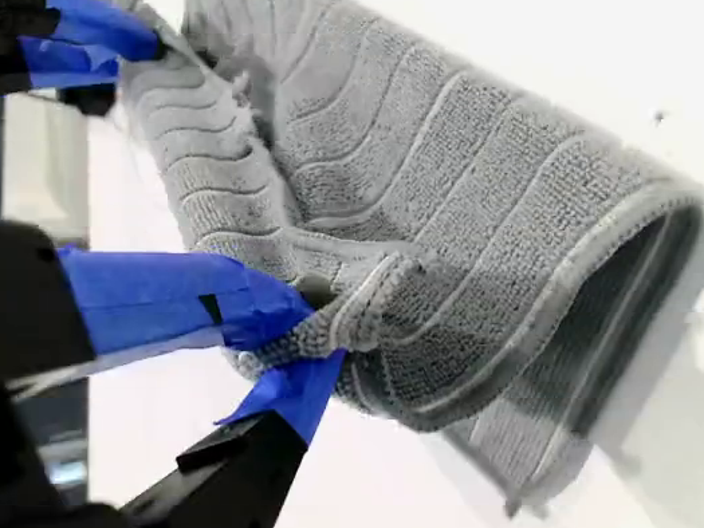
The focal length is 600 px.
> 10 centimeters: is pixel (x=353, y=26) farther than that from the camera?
yes
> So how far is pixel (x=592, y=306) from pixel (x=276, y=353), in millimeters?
87 millimeters
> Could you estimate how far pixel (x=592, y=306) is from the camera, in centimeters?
16 centimeters
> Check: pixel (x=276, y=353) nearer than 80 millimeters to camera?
no
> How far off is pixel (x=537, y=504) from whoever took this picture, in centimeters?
19 centimeters
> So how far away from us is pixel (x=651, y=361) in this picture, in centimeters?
15 centimeters
